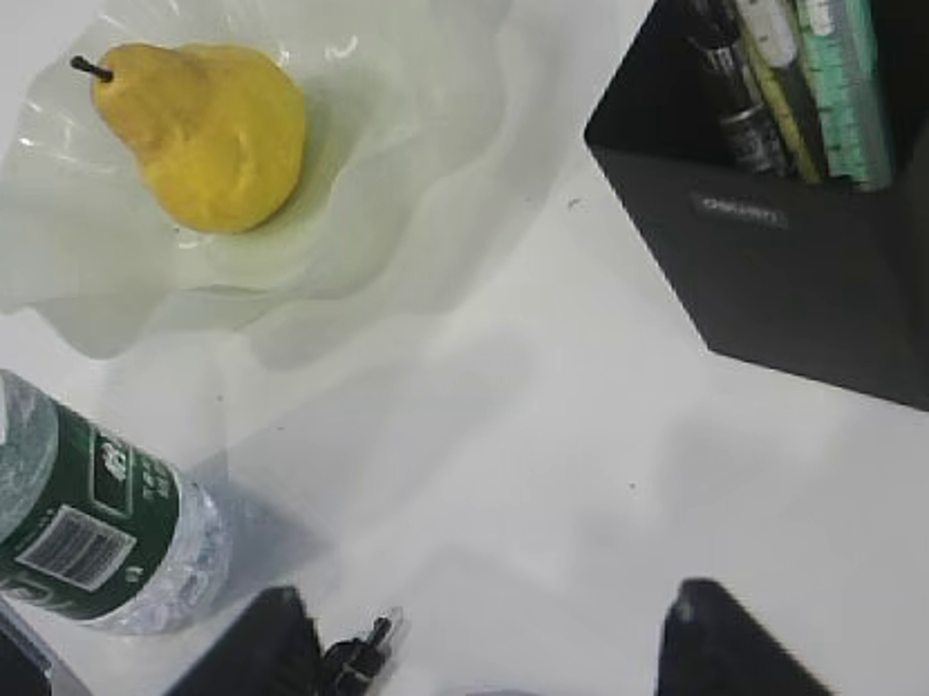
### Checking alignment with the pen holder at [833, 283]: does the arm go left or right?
Right.

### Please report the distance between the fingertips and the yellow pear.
About 33.1 cm straight-line.

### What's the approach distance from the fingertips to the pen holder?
13.4 cm more.

